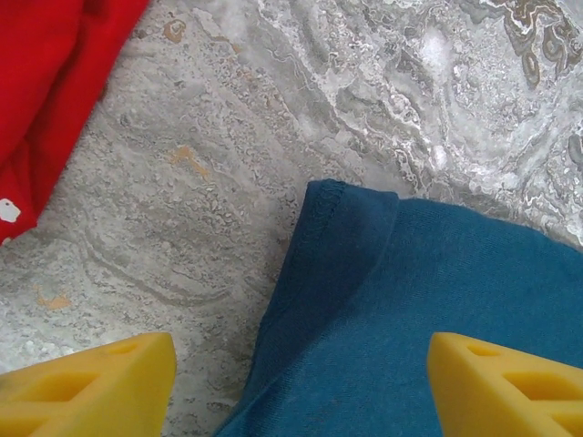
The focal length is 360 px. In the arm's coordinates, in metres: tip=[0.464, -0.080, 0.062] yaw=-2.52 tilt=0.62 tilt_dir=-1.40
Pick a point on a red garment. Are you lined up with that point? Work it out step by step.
Red garment: at (59, 45)
Where the gripper would land if it went straight down: (267, 324)
Gap right in the picture ≈ -0.065 m
Gap up in the picture ≈ 0.084 m
Picture right, in the arm's axes = (cos(yaw), sin(yaw)) = (cos(-2.52), sin(-2.52)) = (-0.813, -0.582)
Picture up, in the arm's axes = (-sin(yaw), cos(yaw)) = (0.582, -0.813)
Move = gap right × picture right + gap up × picture up = -0.065 × (-0.813, -0.582) + 0.084 × (0.582, -0.813) = (0.102, -0.030) m
New position = tip + move = (0.464, -0.080) + (0.102, -0.030) = (0.566, -0.110) m
Length of the move = √(0.102² + (-0.030)²) = 0.106 m
Lined up (within 0.02 m)? 0.106 ≥ 0.02, so no
